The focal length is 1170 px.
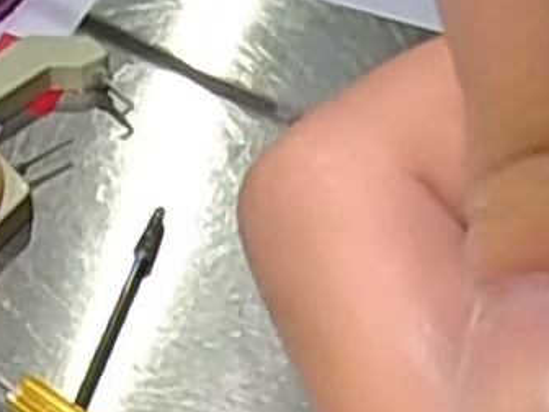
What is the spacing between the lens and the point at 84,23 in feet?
0.889

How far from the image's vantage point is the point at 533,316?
0.251 ft

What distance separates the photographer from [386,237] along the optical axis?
3.93 inches

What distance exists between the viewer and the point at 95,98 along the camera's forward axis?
0.824 feet

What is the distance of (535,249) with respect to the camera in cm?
7.8

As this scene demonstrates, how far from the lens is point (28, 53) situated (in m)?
0.248

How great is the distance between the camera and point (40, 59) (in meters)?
0.248

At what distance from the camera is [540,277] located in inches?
3.04

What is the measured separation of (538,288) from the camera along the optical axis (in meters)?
0.077
